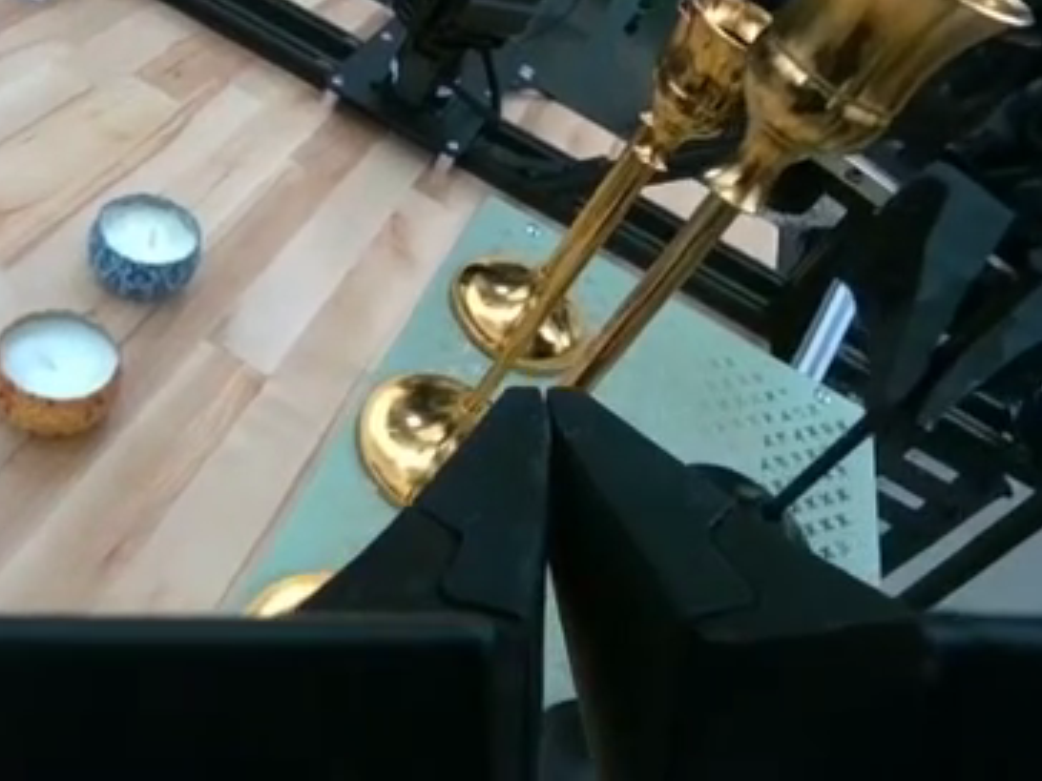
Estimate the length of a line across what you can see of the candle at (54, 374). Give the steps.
Actual size ≈ 6.5 cm
Edges: (54, 313), (54, 436)
Size in the image = 436 − 313 = 123 px
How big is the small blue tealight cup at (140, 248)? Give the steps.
Actual size ≈ 6.3 cm
Edges: (90, 248), (201, 248)
Size in the image = 201 − 90 = 111 px
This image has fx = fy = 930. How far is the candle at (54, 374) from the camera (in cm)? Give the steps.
Distance = focal length × actual size / size in the image = 930 × 6.5 / 123 = 49.1 cm
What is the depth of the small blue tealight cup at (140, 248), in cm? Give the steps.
Distance = focal length × actual size / size in the image = 930 × 6.3 / 111 = 52.8 cm
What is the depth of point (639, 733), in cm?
7.0
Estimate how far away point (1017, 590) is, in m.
2.098
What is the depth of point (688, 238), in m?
0.161
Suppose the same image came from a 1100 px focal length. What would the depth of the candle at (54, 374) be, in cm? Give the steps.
Distance = focal length × actual size / size in the image = 1100 × 6.5 / 123 = 58.1 cm
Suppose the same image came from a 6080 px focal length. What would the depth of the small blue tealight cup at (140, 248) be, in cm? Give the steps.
Distance = focal length × actual size / size in the image = 6080 × 6.3 / 111 = 345.1 cm
